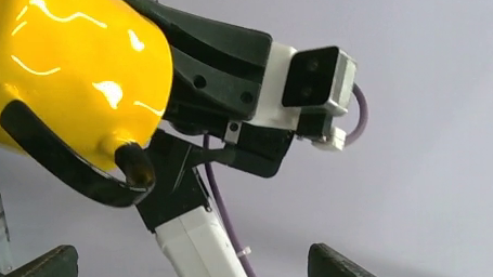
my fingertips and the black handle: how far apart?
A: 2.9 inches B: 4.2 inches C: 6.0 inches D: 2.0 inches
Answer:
A
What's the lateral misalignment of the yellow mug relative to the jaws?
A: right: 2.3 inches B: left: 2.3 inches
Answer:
B
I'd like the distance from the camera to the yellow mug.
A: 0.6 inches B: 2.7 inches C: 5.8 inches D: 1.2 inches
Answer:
C
